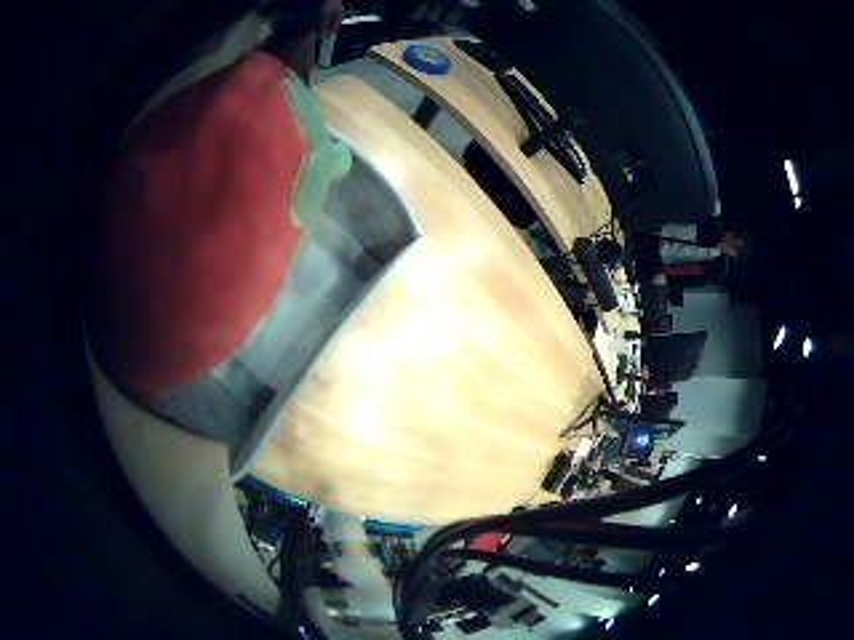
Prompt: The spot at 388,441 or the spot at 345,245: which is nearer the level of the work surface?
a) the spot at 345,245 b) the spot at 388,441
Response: b

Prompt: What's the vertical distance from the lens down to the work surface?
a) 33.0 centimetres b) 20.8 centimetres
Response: a

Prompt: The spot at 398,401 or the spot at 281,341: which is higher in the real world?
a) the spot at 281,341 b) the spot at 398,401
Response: a

